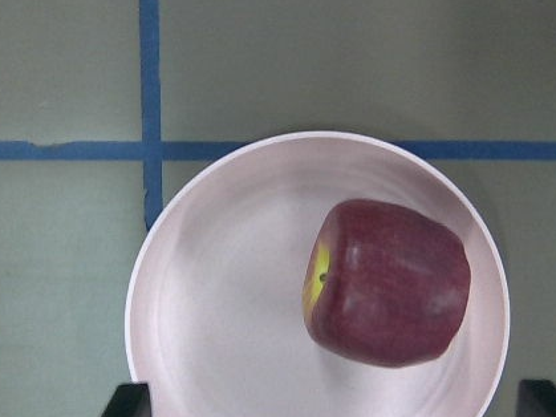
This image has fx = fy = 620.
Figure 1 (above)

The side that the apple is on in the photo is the right.
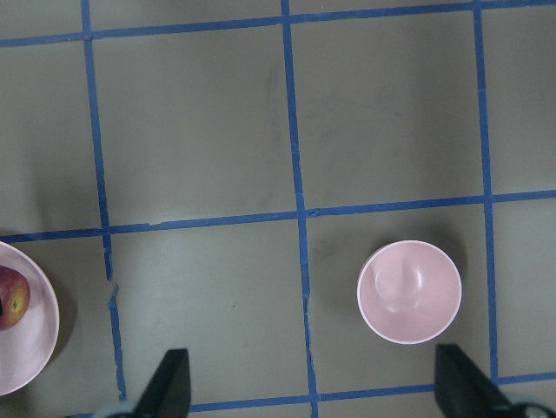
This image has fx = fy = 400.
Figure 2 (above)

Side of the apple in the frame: left.
